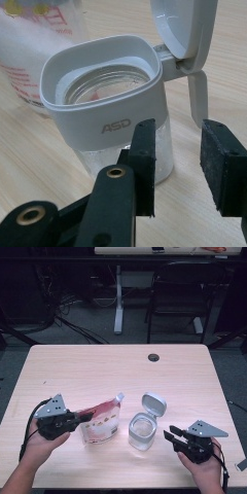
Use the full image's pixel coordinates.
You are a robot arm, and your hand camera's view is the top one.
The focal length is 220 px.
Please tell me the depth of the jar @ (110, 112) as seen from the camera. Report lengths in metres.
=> 0.124 metres
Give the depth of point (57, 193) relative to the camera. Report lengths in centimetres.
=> 21.0 centimetres
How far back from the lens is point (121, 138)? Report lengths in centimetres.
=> 13.7 centimetres
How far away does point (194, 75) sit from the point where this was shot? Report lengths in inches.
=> 6.0 inches
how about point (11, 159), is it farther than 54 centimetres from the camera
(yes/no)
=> no
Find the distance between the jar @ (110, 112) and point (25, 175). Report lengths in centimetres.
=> 15.0 centimetres
